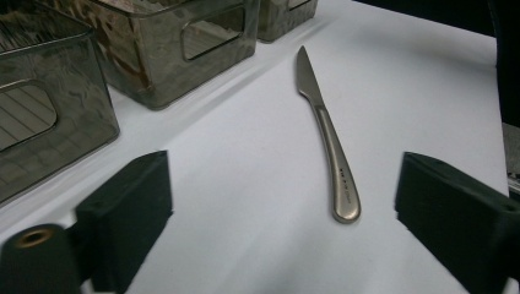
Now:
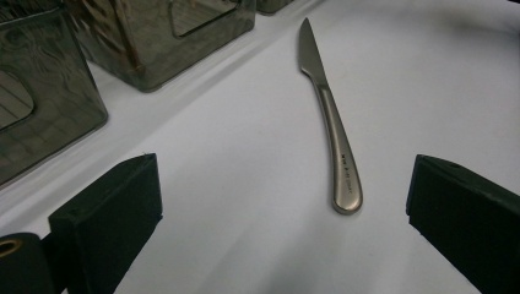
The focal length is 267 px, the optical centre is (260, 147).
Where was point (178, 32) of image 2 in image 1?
[187, 56]
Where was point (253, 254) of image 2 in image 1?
[259, 260]
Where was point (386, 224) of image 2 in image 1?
[384, 233]
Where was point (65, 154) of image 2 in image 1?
[78, 166]
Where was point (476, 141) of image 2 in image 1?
[463, 157]
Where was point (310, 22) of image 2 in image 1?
[306, 50]
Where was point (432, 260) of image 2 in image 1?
[428, 266]
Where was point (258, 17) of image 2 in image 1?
[258, 45]
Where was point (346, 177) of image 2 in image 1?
[345, 188]
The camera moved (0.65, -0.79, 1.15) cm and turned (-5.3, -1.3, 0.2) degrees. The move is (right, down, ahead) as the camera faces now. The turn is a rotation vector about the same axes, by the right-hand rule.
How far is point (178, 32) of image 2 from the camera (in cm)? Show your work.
Match in image 1: (187, 56)
Lens distortion: small
Without the rotation = (187, 56) rotated by (5.3, 1.3, -0.2) degrees = (191, 28)
Shift in x = 191 - 178 = 13 px
Pixels from centre = 191 - 260 = -69 px
Depth = (focal length · move right - pixels from centre · move ahead) / shift = (267 · 0.65 - (-69) · 1.15) / 13 = (173.55 - (-79.35)) / 13 = 252.9 / 13 = 19.5 cm
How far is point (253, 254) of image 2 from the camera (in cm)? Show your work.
Match in image 1: (259, 260)
Lens distortion: small
Without the rotation = (259, 260) rotated by (5.3, 1.3, -0.2) degrees = (265, 232)
Shift in y = 232 - 254 = -22 px
Pixels from centre = 232 - 147 = 85 px
Depth = (focal length · move down - pixels from centre · move ahead) / shift = (267 · (-0.79) - 85 · 1.15) / (-22) = (-210.93 - 97.75) / (-22) = -308.68 / (-22) = 14.0 cm
